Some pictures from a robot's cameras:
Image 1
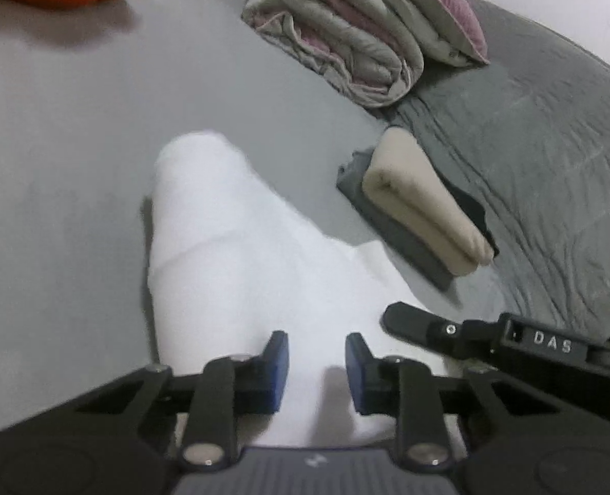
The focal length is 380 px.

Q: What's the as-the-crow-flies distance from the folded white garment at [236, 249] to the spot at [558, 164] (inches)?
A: 34.2
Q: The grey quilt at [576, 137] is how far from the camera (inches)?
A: 29.6
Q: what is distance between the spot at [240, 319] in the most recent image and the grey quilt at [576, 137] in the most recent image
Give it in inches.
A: 37.6
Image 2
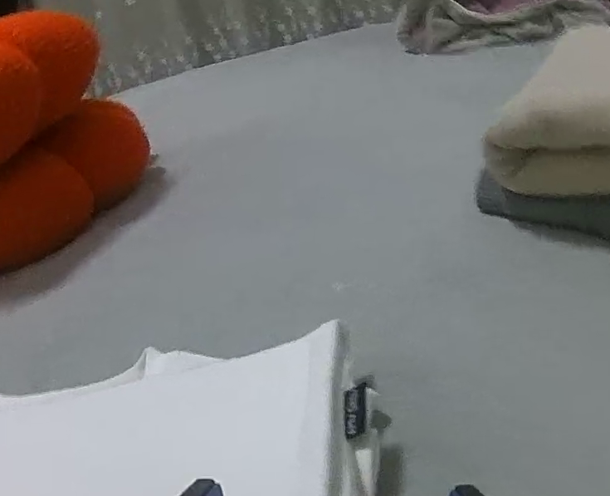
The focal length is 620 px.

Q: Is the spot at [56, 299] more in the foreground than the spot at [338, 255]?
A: No.
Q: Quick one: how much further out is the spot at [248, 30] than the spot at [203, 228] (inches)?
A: 69.7
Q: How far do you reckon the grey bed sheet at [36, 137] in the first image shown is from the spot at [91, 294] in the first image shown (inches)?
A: 4.3
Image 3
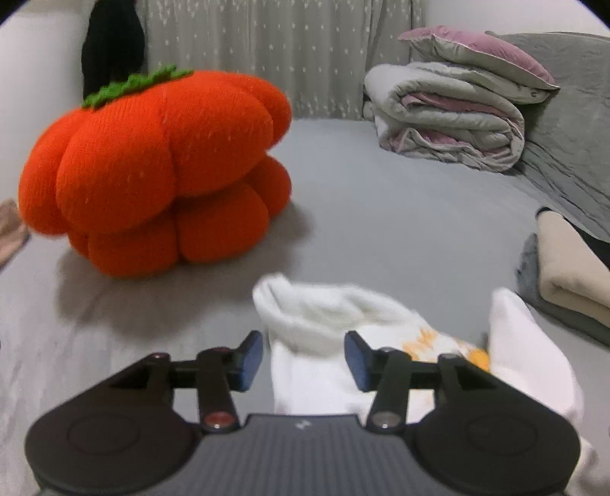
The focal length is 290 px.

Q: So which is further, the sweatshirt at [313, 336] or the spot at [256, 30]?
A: spot at [256, 30]
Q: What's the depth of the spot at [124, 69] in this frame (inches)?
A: 56.0
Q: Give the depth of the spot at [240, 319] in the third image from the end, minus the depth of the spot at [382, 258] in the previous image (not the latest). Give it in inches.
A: -7.9
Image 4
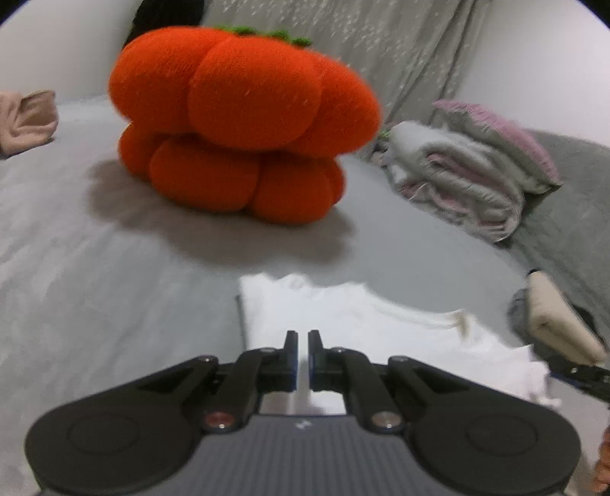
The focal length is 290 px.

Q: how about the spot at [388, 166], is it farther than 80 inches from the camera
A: No.
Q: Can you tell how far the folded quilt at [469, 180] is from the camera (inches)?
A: 32.0
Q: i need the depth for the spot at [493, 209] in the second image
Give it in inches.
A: 14.3
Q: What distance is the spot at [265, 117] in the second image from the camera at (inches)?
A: 30.4
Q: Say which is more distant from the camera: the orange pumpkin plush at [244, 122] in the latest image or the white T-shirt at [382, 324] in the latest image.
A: white T-shirt
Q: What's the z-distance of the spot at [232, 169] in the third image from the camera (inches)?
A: 10.6
